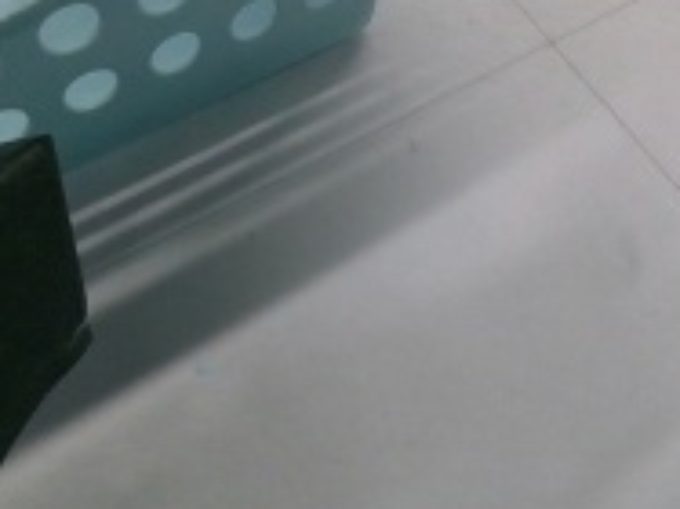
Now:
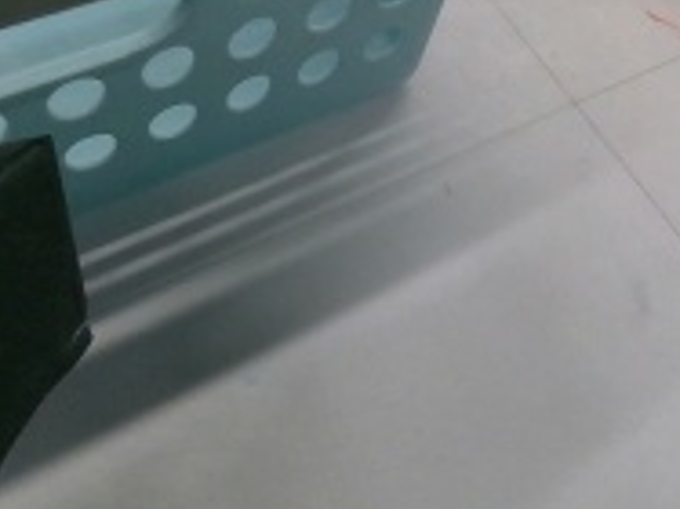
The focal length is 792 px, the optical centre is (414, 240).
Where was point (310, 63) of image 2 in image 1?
[244, 15]
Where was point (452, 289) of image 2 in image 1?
[421, 254]
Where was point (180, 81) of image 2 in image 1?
[88, 45]
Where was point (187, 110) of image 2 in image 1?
[105, 77]
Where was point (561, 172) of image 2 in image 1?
[538, 119]
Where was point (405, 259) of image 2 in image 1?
[367, 226]
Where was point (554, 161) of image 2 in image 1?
[530, 108]
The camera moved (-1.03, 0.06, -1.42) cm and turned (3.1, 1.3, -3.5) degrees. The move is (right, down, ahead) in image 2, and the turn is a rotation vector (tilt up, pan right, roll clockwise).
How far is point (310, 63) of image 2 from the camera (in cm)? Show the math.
Match in image 1: (244, 15)
Lens distortion: small
Without the rotation = (244, 15) rotated by (-3.1, -1.3, 3.5) degrees = (240, 49)
Shift in x = 240 − 310 = -70 px
Pixels from centre = 240 − 414 = -174 px
Depth = (focal length × move right − pixels from centre × move ahead) ÷ shift = (792 × (-1.03) − (-174) × (-1.42)) ÷ (-70) = (-815.76 − 247.08) ÷ (-70) = -1062.84 ÷ (-70) = 15.2 cm
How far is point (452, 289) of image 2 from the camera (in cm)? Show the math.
Match in image 1: (421, 254)
Lens distortion: small
Without the rotation = (421, 254) rotated by (-3.1, -1.3, 3.5) degrees = (401, 297)
Shift in x = 401 − 452 = -51 px
Pixels from centre = 401 − 414 = -13 px
Depth = (focal length × move right − pixels from centre × move ahead) ÷ shift = (792 × (-1.03) − (-13) × (-1.42)) ÷ (-51) = (-815.76 − 18.46) ÷ (-51) = -834.22 ÷ (-51) = 16.4 cm
